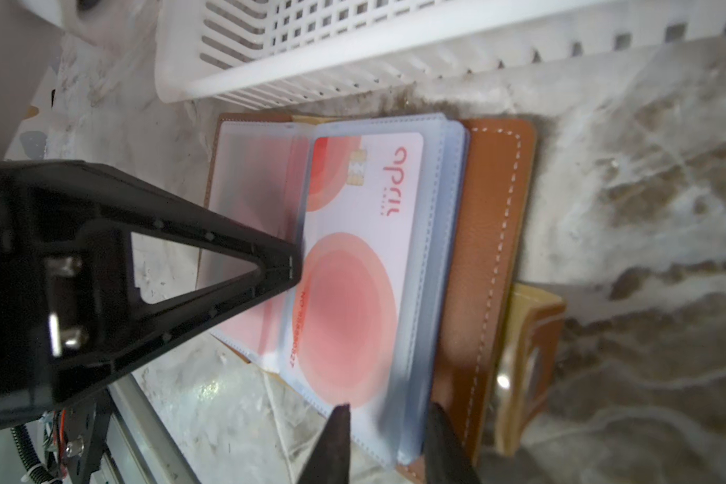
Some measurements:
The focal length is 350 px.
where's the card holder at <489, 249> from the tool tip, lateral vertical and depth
Right: 29 millimeters, up: 39 millimeters, forward: 21 millimeters
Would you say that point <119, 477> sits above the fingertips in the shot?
No
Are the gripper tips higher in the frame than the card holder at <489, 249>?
No
